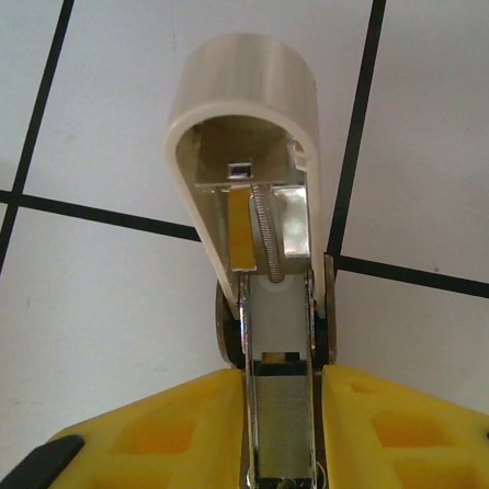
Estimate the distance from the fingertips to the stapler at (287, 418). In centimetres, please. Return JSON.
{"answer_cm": 1.0}

